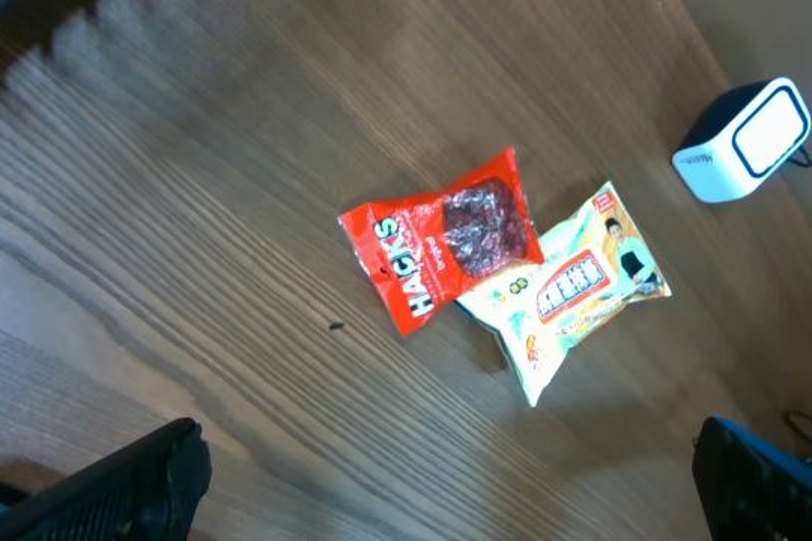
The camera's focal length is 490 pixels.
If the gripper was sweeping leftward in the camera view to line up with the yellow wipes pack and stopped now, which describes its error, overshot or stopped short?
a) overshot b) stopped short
a)
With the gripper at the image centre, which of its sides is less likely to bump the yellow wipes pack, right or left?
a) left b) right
a)
